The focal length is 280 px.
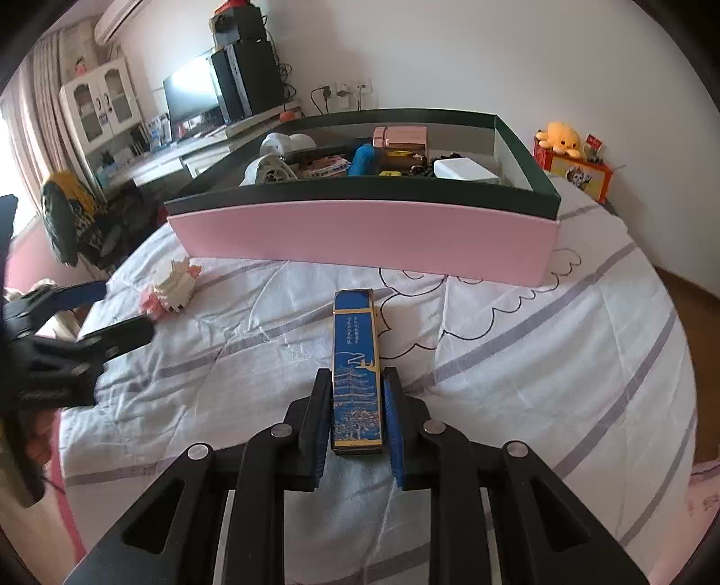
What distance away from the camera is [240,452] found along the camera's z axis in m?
0.071

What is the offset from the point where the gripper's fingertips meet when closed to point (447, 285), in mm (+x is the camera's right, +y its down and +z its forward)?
(51, -50, 20)

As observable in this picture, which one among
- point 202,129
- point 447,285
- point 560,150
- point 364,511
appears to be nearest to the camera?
point 364,511

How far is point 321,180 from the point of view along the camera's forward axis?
0.444 ft

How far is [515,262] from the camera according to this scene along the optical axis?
132mm

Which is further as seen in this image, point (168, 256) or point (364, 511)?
point (168, 256)

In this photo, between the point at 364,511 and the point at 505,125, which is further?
the point at 505,125

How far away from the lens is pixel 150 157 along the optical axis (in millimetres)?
1250

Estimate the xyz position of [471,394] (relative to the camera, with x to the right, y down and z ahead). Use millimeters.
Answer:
(49, 36, 106)

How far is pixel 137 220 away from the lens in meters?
1.314

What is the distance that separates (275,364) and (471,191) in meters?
0.127

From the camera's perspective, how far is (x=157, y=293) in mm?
157

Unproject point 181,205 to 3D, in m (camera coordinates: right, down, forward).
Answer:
(-0.137, -0.082, 0.178)

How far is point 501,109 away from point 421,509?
4.251ft

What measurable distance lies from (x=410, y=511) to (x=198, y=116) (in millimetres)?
1760

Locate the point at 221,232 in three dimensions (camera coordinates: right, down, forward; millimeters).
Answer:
(-99, -57, 184)

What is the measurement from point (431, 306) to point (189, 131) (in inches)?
73.71

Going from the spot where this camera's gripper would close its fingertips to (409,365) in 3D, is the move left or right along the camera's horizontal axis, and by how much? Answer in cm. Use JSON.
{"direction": "right", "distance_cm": 2.3}

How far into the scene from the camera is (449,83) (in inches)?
31.87

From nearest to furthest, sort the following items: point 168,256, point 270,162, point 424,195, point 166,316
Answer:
point 424,195
point 166,316
point 270,162
point 168,256

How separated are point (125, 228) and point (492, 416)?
6.118 feet

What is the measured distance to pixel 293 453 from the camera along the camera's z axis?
0.236 ft

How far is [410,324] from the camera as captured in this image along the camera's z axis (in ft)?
0.446

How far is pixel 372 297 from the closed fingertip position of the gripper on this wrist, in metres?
0.044

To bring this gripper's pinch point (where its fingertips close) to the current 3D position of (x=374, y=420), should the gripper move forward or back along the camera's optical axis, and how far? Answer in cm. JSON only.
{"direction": "back", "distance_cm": 3.3}

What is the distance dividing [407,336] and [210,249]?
0.172 metres

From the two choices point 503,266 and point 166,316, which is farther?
point 166,316
